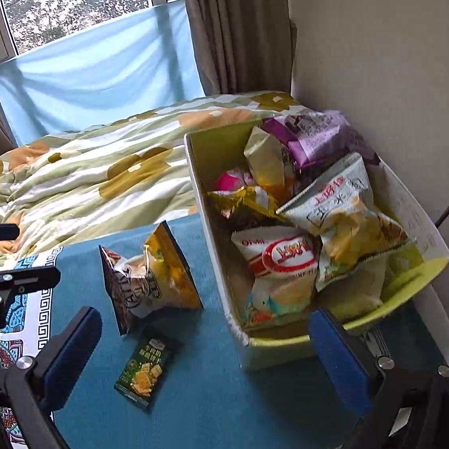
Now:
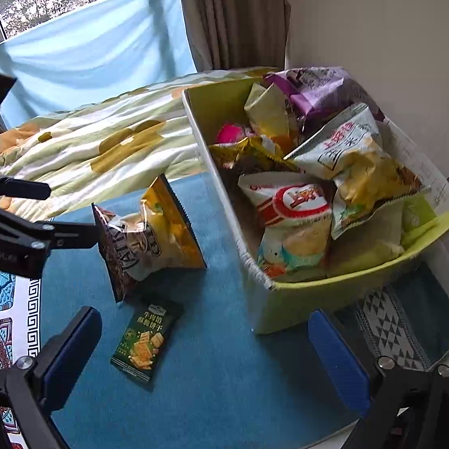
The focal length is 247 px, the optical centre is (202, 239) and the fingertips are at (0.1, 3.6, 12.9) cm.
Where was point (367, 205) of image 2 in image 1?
[349, 262]
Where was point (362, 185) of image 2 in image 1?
[346, 244]
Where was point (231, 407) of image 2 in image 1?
[220, 431]
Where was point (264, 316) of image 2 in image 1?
[248, 360]
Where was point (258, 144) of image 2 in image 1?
[251, 201]
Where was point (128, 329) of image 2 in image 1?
[130, 359]
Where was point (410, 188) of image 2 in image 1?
[395, 243]
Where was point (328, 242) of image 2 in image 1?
[313, 292]
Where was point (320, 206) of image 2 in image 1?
[305, 261]
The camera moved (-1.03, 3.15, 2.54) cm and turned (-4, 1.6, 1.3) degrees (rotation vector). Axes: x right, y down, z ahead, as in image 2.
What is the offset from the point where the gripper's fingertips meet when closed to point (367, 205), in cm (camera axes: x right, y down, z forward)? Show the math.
In image 1: (349, 262)
Lens distortion: too large to triangulate
Estimated depth ≈ 17.1 cm
Right of the camera ≈ 13.7 cm
Down from the camera ≈ -2.9 cm
Offset = (right, down, depth) - fingertips = (13.7, -2.9, 17.1) - (0.1, 3.6, 12.9) = (13.6, -6.5, 4.2) cm
Would the fingertips close on that exact spot? no
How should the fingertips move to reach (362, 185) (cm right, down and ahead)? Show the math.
In image 1: (346, 244)
Lens distortion: too large to triangulate
Estimated depth ≈ 16.5 cm
Right of the camera ≈ 12.9 cm
Down from the camera ≈ -4.4 cm
Offset = (right, down, depth) - fingertips = (12.9, -4.4, 16.5) - (0.1, 3.6, 12.9) = (12.8, -8.0, 3.6) cm
Would the fingertips close on that exact spot? no
